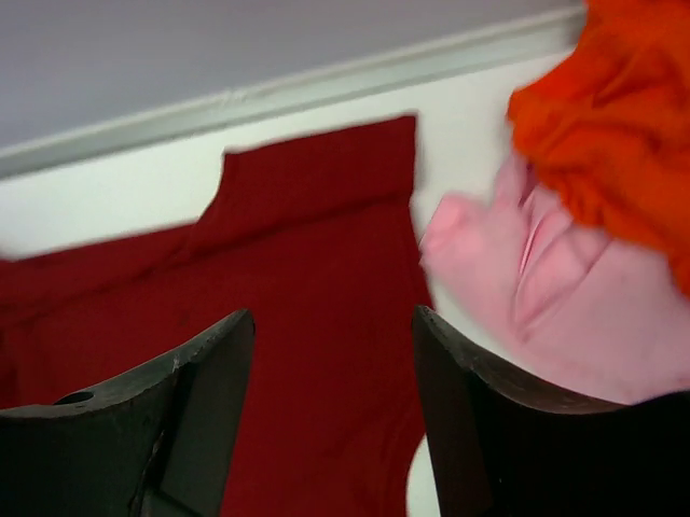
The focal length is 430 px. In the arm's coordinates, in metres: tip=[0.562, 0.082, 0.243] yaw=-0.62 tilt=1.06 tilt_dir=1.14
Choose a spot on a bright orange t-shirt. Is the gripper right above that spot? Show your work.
Bright orange t-shirt: at (615, 119)
Spot straight below the gripper: (423, 323)
Gap right in the image ≈ 0.127 m
Gap up in the image ≈ 0.114 m
Image right, in the arm's axes = (cos(yaw), sin(yaw)) = (cos(-0.62), sin(-0.62)) = (0.814, -0.581)
Image up, in the arm's axes = (-sin(yaw), cos(yaw)) = (0.581, 0.814)
Move = gap right * image right + gap up * image up = 0.127 * (0.814, -0.581) + 0.114 * (0.581, 0.814) = (0.170, 0.019) m
Goal = tip + move = (0.562, 0.082) + (0.170, 0.019) = (0.732, 0.101) m
Length of the move = sqrt(0.170^2 + 0.019^2) = 0.171 m
Lined up (within 0.02 m)? 0.171 >= 0.02, so no
